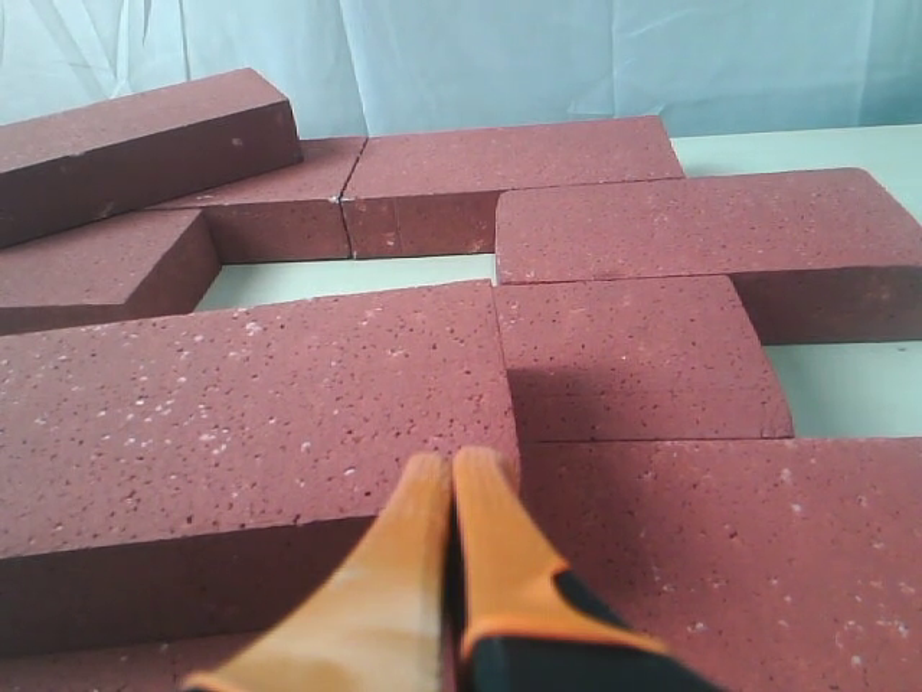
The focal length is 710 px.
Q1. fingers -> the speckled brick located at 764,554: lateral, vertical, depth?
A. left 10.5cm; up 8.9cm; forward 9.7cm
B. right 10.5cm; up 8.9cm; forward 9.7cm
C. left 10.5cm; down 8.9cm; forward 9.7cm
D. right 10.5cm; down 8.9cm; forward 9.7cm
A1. D.

